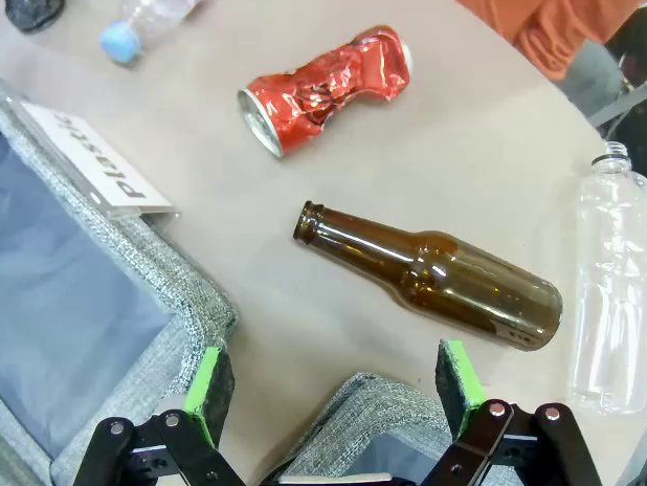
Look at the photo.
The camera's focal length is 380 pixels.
Camera distance of the Plastic basket located at (147, 278)? Report lengths in inches. Answer: 5.6 inches.
what is distance of the spot at (41, 114) to the camera
Report lengths in inches. Answer: 7.3 inches.
Find the distance between the red can located at (324, 87) and the camera. Report lengths in inches. Answer: 9.1 inches.
Identify the one closer to the camera: the Can basket located at (360, 414) or the spot at (566, 195). Answer: The Can basket located at (360, 414).
Need to know the nearer one: the spot at (257, 188) or the spot at (127, 324). Answer: The spot at (127, 324).
